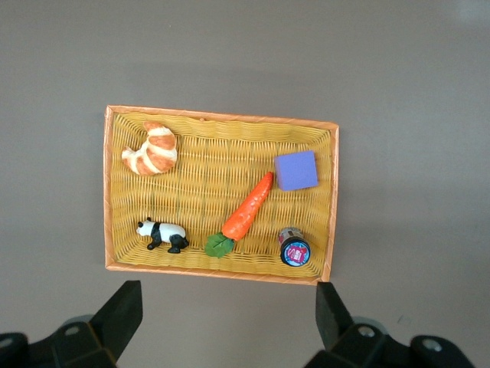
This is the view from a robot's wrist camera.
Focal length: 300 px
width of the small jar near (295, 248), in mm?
Roughly 46 millimetres
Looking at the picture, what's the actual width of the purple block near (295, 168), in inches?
Roughly 2.6 inches
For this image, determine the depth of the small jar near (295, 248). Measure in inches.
Roughly 19.2 inches
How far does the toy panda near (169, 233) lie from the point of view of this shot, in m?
Roughly 0.539 metres
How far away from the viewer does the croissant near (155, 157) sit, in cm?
Roughly 51.0 centimetres
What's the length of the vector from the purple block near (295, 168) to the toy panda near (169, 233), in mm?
Roughly 253 millimetres
